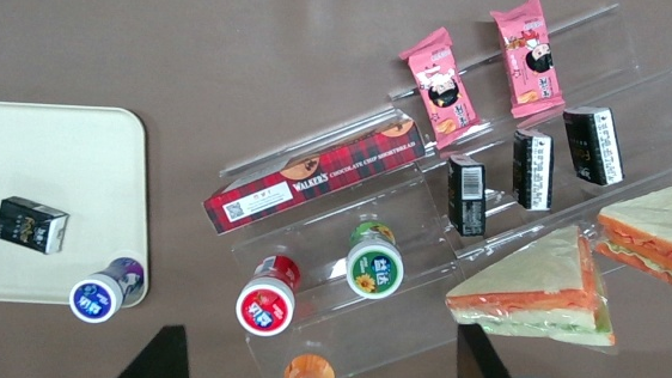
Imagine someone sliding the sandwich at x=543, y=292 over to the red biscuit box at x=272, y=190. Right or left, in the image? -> Left.
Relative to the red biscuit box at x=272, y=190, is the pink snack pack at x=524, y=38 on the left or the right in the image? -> Right.
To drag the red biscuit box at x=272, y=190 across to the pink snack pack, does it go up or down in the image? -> Up.
